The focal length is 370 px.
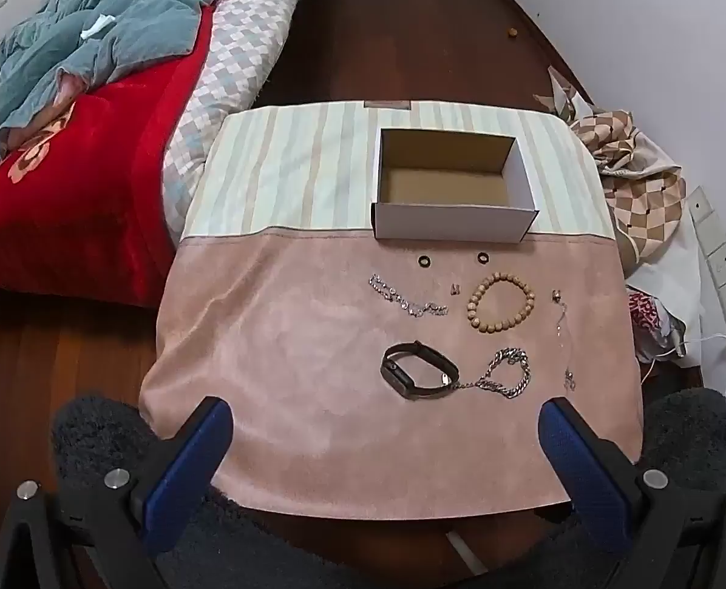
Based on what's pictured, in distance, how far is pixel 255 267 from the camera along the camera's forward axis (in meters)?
0.42

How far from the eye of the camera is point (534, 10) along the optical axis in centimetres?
130.2

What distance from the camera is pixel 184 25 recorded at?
0.56m

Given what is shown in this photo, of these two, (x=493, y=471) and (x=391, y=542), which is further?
(x=391, y=542)

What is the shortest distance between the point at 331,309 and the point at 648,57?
117.8 centimetres

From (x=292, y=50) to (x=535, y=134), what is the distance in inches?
53.01

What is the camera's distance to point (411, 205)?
369mm

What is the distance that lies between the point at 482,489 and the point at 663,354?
25.20 inches

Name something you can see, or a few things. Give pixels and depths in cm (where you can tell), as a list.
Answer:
- silver chain bracelet (505,373)
- red blanket (47,169)
- black band (418,370)
- wooden bead bracelet (502,302)
- sparkly bracelet (403,302)
- empty white box (453,187): 45.7 cm

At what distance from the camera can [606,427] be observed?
1.072 ft

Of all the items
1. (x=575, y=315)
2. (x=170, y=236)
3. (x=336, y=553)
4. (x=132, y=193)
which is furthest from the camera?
(x=336, y=553)

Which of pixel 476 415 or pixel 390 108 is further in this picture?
pixel 390 108

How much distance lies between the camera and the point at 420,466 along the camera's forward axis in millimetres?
329

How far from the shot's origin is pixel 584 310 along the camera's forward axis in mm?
383

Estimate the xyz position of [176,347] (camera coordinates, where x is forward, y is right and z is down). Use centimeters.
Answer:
(36.9, -20.5, 5.8)

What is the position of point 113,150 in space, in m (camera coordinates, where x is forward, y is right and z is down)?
(0.456, -0.394, -0.223)

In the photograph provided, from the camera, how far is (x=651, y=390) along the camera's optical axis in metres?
0.70

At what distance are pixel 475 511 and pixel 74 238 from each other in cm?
72.9
